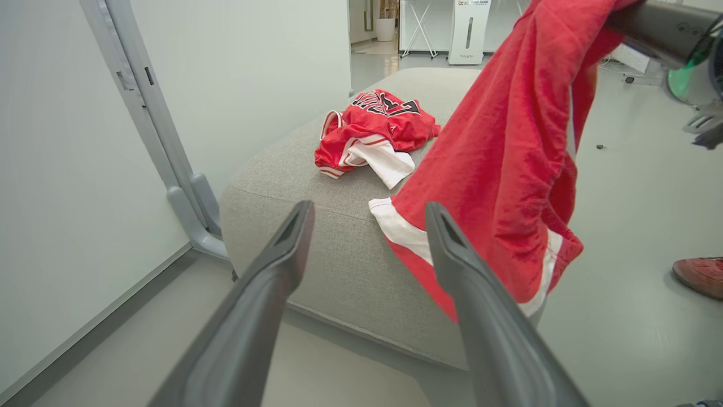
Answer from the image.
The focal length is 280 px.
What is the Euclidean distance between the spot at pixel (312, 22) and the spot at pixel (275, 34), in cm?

22.7 centimeters.

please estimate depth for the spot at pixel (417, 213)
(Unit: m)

0.269 meters.

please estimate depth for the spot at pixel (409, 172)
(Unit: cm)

42.3 centimeters.

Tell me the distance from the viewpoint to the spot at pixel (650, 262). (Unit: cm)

71.1 centimeters.

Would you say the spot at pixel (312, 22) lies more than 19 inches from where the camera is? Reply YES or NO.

YES.

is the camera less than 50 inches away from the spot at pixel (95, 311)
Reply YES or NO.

YES.

